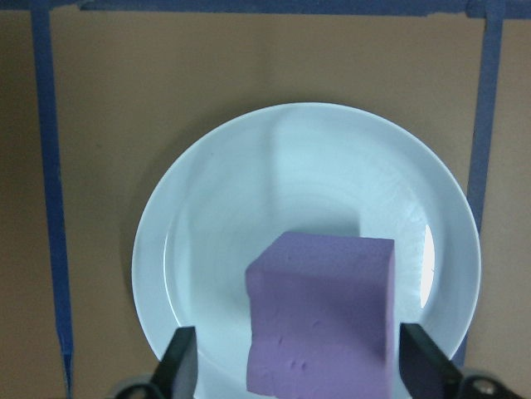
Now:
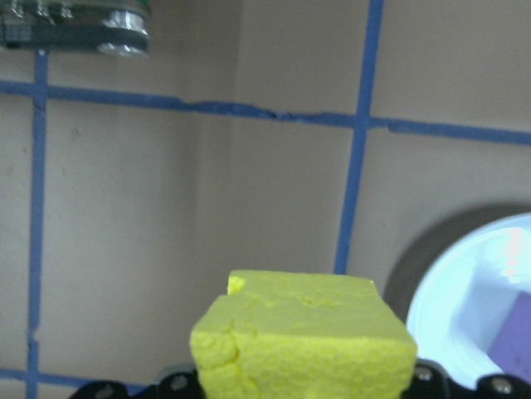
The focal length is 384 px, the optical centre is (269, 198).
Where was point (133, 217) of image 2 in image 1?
out of view
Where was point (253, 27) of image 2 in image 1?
out of view
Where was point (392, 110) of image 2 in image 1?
out of view
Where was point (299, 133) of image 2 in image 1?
out of view
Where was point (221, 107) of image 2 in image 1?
out of view
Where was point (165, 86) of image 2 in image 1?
out of view
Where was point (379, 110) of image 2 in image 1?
out of view
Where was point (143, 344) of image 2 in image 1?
out of view
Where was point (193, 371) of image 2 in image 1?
on the gripper
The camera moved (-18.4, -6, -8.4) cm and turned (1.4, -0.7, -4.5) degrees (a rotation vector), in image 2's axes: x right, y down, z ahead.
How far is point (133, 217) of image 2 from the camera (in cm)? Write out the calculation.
In image 1: out of view, so can't triangulate
Estimated depth ≈ 32.8 cm
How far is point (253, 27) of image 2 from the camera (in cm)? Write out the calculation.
In image 1: out of view, so can't triangulate
Estimated depth ≈ 30.4 cm
